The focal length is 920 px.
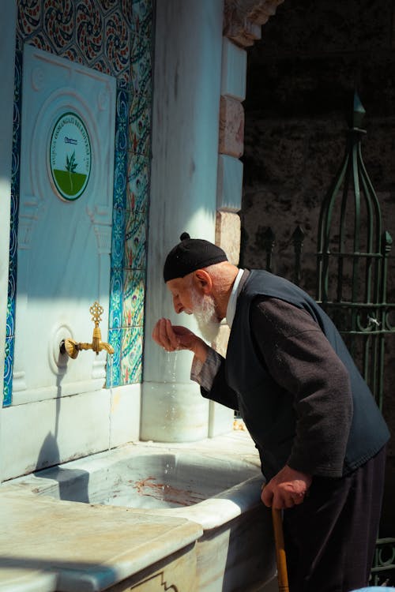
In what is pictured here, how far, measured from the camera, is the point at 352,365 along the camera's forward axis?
345cm

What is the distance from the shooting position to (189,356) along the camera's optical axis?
4.66m

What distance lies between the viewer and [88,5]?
406 centimetres

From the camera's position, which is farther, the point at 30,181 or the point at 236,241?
the point at 236,241

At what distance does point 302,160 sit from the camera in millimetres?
7066

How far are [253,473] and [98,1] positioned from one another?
2.24 m

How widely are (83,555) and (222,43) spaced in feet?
9.74

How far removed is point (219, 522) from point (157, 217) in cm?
181

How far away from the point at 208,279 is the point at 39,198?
32.3 inches

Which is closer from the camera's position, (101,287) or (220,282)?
(220,282)

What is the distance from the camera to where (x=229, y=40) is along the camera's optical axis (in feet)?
15.7

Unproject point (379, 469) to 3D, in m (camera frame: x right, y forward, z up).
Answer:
(0.69, 3.49, -0.66)

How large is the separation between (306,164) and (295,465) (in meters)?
4.24

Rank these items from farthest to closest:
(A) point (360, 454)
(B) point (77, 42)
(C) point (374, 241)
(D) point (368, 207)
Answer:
(C) point (374, 241)
(D) point (368, 207)
(B) point (77, 42)
(A) point (360, 454)

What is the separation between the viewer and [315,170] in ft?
23.1

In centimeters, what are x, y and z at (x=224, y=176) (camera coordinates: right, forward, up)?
(14, 480, 63)

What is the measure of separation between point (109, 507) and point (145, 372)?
1437 mm

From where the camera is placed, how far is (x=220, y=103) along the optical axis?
4.78 m

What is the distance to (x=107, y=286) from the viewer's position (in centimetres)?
430

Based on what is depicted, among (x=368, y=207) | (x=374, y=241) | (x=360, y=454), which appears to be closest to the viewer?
(x=360, y=454)

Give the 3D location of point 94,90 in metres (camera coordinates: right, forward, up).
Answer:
(-0.46, 4.14, 0.93)

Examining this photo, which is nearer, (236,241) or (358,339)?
(236,241)

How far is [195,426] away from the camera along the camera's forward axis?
4668mm
